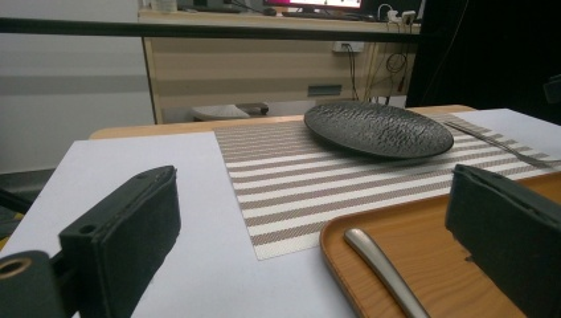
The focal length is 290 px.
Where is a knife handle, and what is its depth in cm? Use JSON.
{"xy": [359, 240], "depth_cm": 22.1}
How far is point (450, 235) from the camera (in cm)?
24.1
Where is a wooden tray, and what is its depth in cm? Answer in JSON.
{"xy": [457, 293], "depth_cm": 18.9}
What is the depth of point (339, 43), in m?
1.500
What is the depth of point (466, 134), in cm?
46.6
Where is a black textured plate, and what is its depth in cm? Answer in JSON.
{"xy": [380, 130], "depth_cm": 43.2}
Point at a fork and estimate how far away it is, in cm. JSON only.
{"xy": [531, 160], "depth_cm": 38.8}
